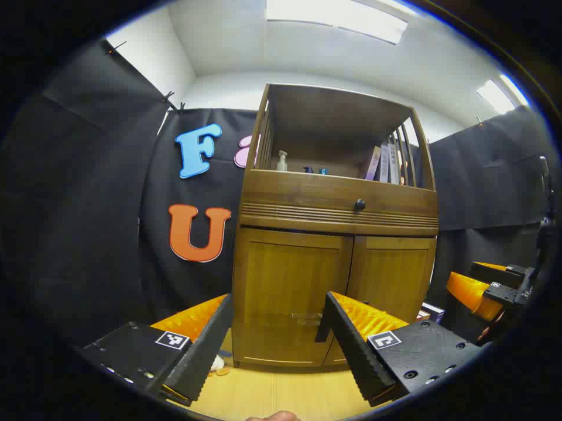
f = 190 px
<question>what depth is the shoe cabinet seen at (x=334, y=233) at
Give it in cm. A rough figure will do.</question>
<answer>39 centimeters</answer>
<question>Guess how far the spot at (x=192, y=258) is from the lens. Give it in cm. A rough figure will do.</question>
<answer>78 centimeters</answer>
<question>The spot at (x=317, y=82) is less than 70 centimeters from camera, true? Write 1 for yes and 0 for no.</question>
<answer>0</answer>
<question>What's the camera's distance to the spot at (x=147, y=142) in cm? A rough figure will do.</question>
<answer>69 centimeters</answer>
